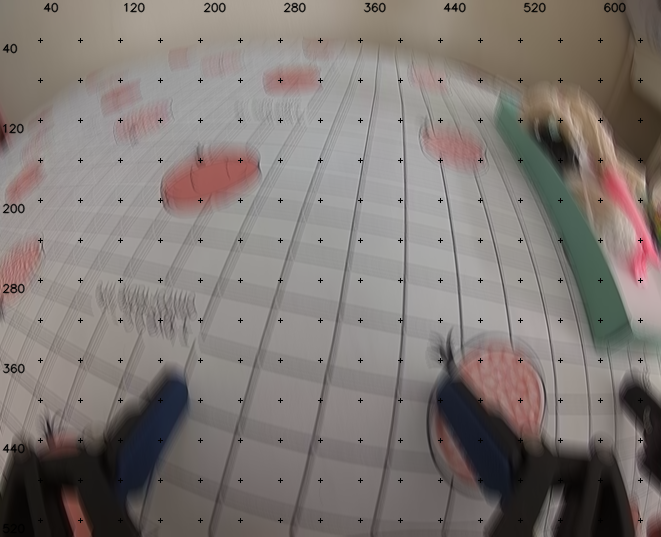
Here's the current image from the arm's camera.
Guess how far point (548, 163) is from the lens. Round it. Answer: Close to 19 centimeters.
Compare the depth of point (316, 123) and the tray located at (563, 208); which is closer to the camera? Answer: I'd say the tray located at (563, 208).
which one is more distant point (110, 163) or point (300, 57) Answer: It would be point (300, 57).
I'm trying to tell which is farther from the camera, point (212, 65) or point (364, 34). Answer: Farther: point (364, 34)
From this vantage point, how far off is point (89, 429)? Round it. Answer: Point (89, 429) sits about 9 centimeters away.
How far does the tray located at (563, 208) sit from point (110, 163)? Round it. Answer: roughly 38 centimeters
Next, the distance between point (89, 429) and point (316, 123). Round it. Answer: Roughly 27 centimeters.
